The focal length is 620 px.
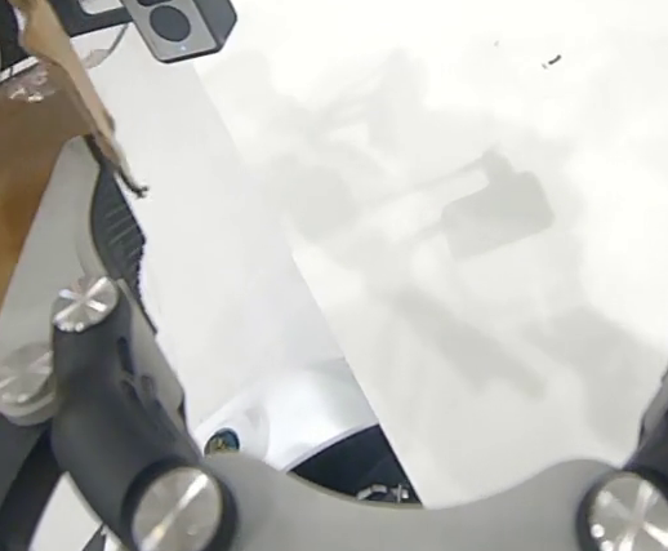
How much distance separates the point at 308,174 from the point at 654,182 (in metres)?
0.228

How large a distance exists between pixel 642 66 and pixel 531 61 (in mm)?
65

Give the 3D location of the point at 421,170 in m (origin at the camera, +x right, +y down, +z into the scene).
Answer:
(0.058, -0.063, 0.376)

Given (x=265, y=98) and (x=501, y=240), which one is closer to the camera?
(x=501, y=240)

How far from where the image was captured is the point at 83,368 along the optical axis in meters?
0.088

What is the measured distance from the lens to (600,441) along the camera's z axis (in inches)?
11.42

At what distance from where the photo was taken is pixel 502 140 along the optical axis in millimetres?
345

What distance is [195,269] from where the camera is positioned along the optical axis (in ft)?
5.138

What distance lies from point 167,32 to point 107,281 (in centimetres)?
20.1

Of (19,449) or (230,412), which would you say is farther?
(230,412)

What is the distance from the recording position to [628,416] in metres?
0.284

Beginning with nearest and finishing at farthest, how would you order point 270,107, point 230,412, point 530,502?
point 530,502 < point 270,107 < point 230,412

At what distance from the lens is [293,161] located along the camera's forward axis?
44.9cm

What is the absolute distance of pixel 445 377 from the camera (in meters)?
0.342

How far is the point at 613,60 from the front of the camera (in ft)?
1.018

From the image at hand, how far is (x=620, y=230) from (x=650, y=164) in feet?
0.119

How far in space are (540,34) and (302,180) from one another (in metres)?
0.190

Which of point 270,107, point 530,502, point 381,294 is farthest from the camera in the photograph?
point 270,107

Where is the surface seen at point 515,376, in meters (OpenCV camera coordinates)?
(0.092, 0.049, 0.320)

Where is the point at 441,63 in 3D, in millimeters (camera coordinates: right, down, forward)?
(74, -135, 383)

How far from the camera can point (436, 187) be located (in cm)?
36.7

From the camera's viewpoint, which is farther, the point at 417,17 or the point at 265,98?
the point at 265,98
